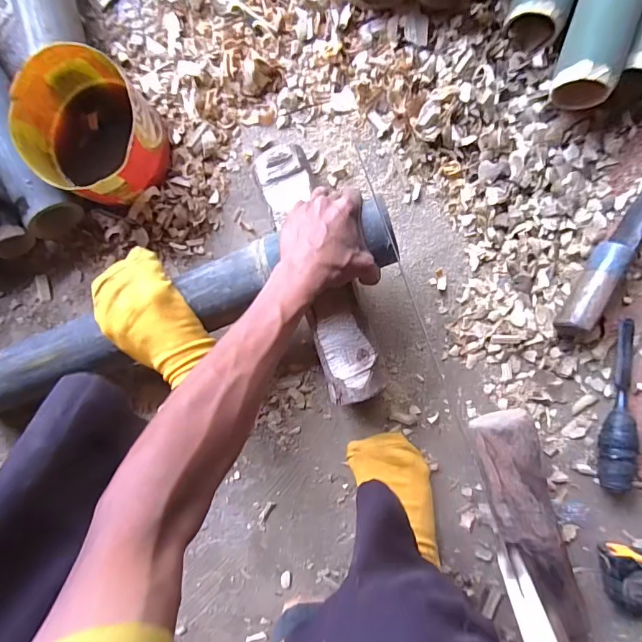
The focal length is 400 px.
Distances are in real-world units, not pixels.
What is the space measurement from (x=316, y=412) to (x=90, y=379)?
304 mm

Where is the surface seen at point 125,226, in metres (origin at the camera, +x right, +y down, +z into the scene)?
(-0.256, -0.120, 0.525)

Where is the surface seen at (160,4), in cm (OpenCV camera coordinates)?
(-20.3, -39.4, 52.9)

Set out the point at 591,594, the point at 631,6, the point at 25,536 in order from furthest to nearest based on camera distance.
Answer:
1. the point at 591,594
2. the point at 631,6
3. the point at 25,536

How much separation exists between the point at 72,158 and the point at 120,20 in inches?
7.37

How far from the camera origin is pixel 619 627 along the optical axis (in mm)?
489

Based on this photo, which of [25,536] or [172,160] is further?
[172,160]

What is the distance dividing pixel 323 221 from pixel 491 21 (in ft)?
1.104

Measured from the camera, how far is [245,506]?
534 mm

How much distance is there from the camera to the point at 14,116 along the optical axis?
1.471 ft

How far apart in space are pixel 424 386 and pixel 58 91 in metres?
0.565

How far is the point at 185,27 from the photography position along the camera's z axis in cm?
52.7

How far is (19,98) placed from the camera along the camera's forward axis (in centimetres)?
45.2

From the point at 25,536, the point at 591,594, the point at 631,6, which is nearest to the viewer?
the point at 25,536

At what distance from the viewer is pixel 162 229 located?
1.710 ft

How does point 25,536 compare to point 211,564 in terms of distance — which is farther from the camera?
point 211,564

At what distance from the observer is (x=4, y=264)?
21.92 inches

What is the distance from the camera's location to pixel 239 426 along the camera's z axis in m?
0.277

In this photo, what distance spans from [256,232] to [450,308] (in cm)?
26.8

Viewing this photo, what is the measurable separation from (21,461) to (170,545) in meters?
0.104

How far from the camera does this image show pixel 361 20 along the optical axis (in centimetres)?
50.9

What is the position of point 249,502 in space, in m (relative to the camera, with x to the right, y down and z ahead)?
(-0.099, 0.250, 0.533)
